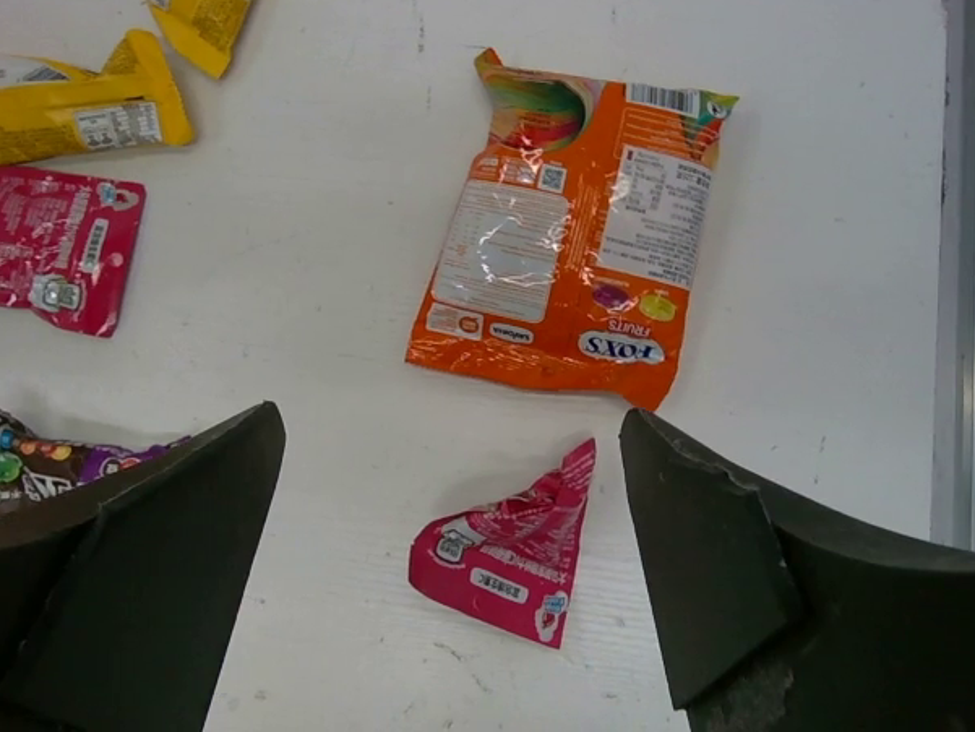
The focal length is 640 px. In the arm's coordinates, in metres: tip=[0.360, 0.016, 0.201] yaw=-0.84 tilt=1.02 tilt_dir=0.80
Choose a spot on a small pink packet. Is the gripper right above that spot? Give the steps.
Small pink packet: pixel (510, 562)
Spot straight below the gripper: (499, 429)
Error right in the picture: about 0.007 m
Error up in the picture: about -0.064 m
Picture right, in the arm's axes = (cos(yaw), sin(yaw)) = (cos(-0.84), sin(-0.84)) = (0.667, -0.745)
Picture up, in the arm's axes = (-sin(yaw), cos(yaw)) = (0.745, 0.667)
Move = error right * picture right + error up * picture up = 0.007 * (0.667, -0.745) + (-0.064) * (0.745, 0.667) = (-0.043, -0.048) m
Goal = tip + move = (0.360, 0.016) + (-0.043, -0.048) = (0.317, -0.032) m
Length of the move = sqrt((-0.043)^2 + (-0.048)^2) = 0.064 m
Lined up (within 0.02 m)? 0.064 >= 0.02, so no
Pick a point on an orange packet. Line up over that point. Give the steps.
Orange packet: pixel (575, 270)
Spot straight below the gripper: (499, 429)
Error right in the picture: about 0.037 m
Error up in the picture: about 0.076 m
Picture right, in the arm's axes = (cos(yaw), sin(yaw)) = (cos(-0.84), sin(-0.84)) = (0.667, -0.745)
Picture up, in the arm's axes = (-sin(yaw), cos(yaw)) = (0.745, 0.667)
Move = error right * picture right + error up * picture up = 0.037 * (0.667, -0.745) + 0.076 * (0.745, 0.667) = (0.081, 0.023) m
Goal = tip + move = (0.360, 0.016) + (0.081, 0.023) = (0.441, 0.039) m
Length of the move = sqrt(0.081^2 + 0.023^2) = 0.084 m
Lined up before the move (within 0.02 m)? 0.084 >= 0.02, so no
